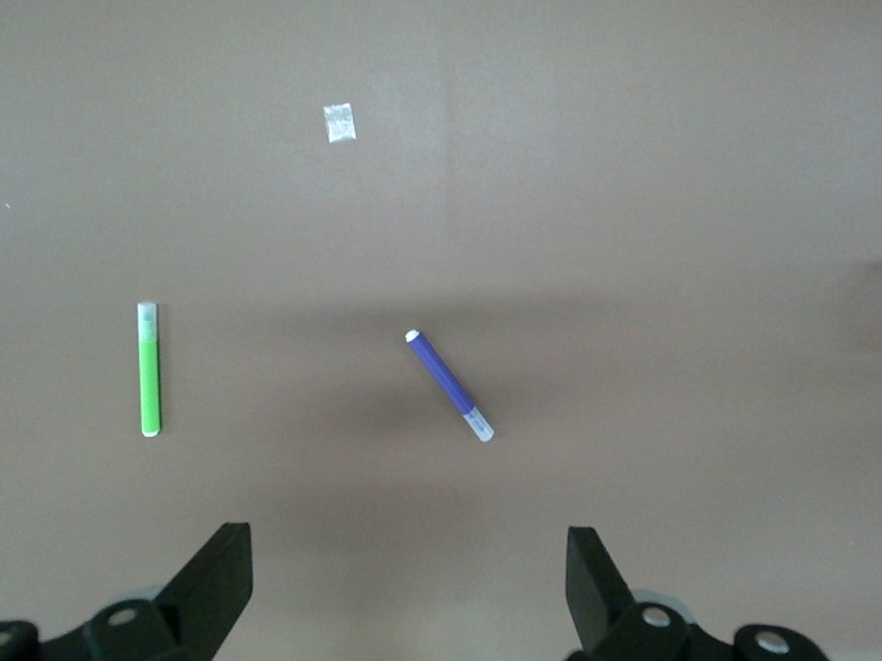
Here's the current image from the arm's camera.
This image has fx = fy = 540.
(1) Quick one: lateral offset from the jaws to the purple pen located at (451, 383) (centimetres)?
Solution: Looks like 1.5cm to the right.
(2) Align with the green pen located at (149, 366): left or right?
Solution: From what I can see, left.
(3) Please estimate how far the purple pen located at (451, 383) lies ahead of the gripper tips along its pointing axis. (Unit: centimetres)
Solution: That'd be 34.9cm.
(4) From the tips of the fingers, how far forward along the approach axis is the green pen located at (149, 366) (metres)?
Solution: 0.344m from the fingertips.
